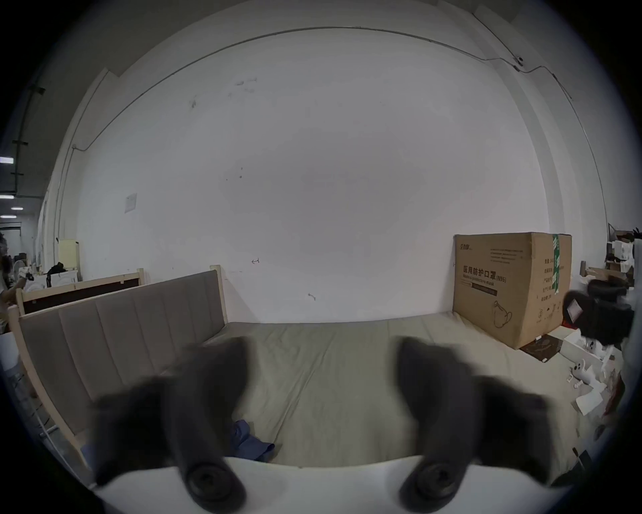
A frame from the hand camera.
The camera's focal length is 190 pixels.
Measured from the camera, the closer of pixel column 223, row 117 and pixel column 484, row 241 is pixel column 484, row 241.
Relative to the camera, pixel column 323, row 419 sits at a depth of thirty-nine centimetres.
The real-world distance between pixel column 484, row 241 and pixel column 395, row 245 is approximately fifty-one centimetres.
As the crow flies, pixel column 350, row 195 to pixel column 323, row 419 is one hundred three centimetres.
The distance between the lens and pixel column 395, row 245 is one hundred five centimetres.
